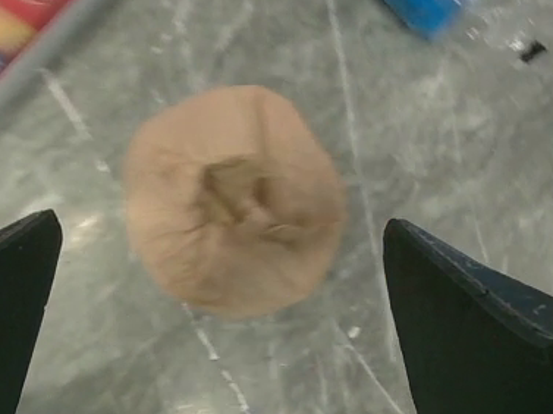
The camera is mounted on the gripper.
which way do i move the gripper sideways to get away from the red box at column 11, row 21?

right

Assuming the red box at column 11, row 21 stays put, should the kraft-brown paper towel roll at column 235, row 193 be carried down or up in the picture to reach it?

up

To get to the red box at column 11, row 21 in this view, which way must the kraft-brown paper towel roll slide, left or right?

left

